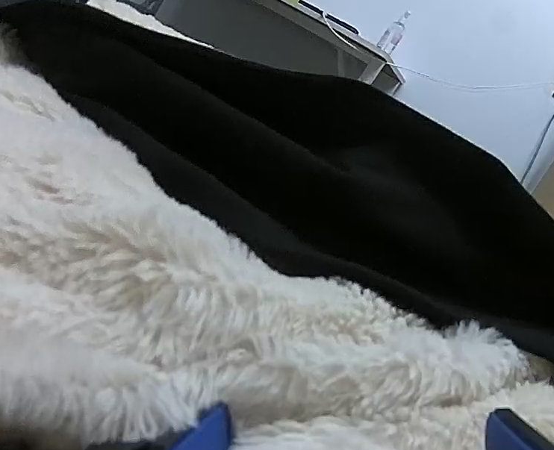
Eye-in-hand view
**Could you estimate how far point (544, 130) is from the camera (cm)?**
169.2 cm.

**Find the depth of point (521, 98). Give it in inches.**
66.8 in.

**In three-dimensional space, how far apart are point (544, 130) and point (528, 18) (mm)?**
391 mm.

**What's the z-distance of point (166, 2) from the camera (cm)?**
202.2 cm.

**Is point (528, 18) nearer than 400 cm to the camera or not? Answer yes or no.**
Yes.

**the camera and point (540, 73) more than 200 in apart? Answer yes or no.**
No.

